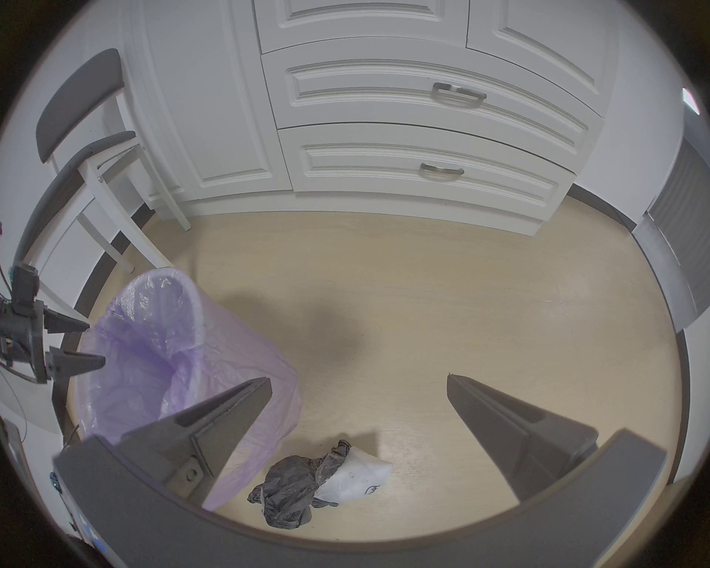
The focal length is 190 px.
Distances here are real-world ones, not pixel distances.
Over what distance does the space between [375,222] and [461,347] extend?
0.397 m

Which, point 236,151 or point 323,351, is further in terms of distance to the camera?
point 236,151

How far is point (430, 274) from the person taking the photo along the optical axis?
1.431ft

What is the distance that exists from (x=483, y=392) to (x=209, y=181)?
2.580 feet

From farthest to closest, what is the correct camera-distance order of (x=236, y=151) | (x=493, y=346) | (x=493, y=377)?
(x=236, y=151) → (x=493, y=346) → (x=493, y=377)

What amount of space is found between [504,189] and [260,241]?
699mm

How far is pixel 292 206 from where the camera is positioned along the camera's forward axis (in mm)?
580

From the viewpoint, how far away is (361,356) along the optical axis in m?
0.343

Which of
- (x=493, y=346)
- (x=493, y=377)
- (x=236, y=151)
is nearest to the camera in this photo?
(x=493, y=377)

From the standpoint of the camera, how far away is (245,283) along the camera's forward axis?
0.442m

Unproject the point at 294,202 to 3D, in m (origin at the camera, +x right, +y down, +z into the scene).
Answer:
(-0.193, -0.259, 0.561)

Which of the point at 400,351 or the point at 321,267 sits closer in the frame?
the point at 400,351

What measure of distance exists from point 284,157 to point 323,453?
650mm

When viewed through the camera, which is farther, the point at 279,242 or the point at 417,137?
the point at 279,242

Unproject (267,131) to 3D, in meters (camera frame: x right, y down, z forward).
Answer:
(-0.214, -0.372, 0.365)

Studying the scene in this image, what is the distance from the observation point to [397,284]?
0.424m

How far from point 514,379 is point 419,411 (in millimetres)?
211

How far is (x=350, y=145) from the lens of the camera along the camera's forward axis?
0.388 metres

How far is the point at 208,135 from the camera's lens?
1.174 feet

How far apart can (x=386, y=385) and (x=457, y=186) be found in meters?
0.492

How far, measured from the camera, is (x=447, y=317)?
14.76 inches

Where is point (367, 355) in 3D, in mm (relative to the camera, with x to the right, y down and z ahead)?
(22, 131, 344)

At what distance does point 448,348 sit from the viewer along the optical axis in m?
0.340
